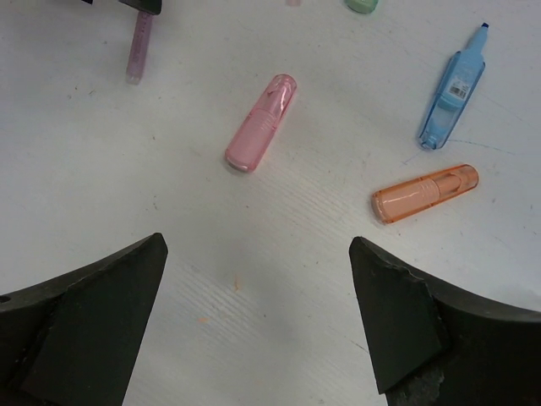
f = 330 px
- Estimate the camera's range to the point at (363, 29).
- Approx. 278 mm.
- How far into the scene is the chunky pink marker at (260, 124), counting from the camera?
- Approx. 260 mm.
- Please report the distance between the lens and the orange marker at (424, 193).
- Approx. 253 mm.
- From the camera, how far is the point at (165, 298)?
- Approx. 261 mm.
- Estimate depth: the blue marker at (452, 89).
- Approx. 259 mm.
